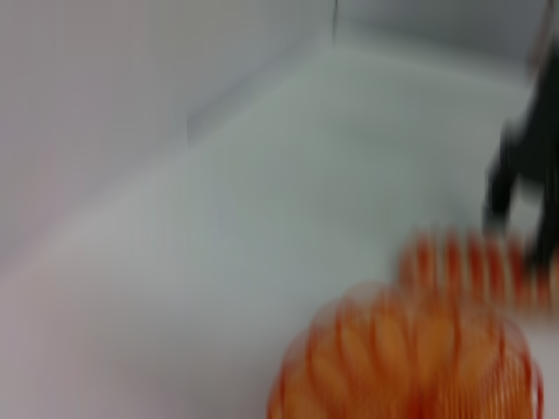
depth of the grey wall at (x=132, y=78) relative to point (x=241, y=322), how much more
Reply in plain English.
8.1 cm, approximately.

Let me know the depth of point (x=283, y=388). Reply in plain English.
Approximately 29.1 cm.

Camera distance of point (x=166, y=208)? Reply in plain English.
It's 47.3 cm away.

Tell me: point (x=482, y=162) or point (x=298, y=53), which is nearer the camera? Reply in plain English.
Point (x=482, y=162) is closer to the camera.

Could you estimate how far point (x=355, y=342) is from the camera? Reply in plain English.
The depth is 32.8 cm.

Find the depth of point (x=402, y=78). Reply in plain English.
About 71.0 cm from the camera.

